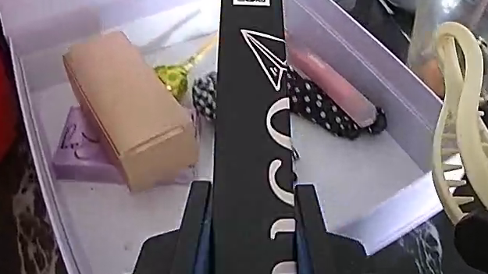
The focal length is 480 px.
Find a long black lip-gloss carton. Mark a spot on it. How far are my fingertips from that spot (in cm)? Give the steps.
Where the fingertips would meet: at (246, 197), depth: about 13.1 cm
Long black lip-gloss carton: at (251, 197), depth: about 10.6 cm
Forward = object depth - fingertip depth = 10.6 - 13.1 = -2.5 cm
Right of the fingertips: about 0.1 cm
Down from the fingertips: about -0.6 cm
Straight-line distance = sqrt(forward^2 + right^2 + down^2) = sqrt((-2.5)^2 + 0.1^2 + (-0.6)^2) = 2.6 cm
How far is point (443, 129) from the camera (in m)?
0.141
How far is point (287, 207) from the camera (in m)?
0.105
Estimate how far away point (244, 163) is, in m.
0.111
